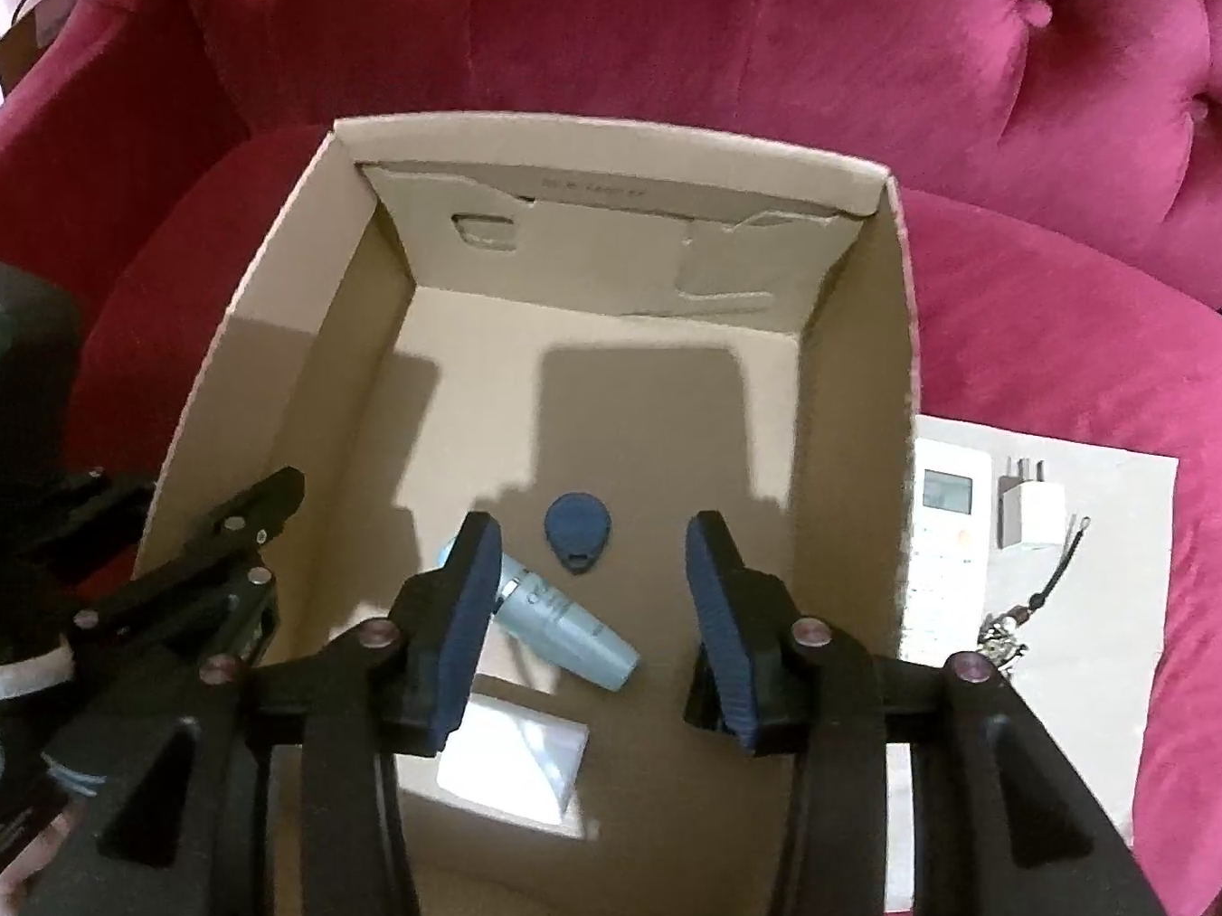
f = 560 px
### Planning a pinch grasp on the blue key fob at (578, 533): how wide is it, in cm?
about 2.9cm

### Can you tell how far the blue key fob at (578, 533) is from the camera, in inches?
about 9.0in

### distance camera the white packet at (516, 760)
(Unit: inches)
about 6.7in

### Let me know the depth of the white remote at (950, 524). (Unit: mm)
about 204mm

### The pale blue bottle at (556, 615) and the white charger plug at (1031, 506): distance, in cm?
about 21.9cm

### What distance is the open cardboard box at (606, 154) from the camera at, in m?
about 0.185m

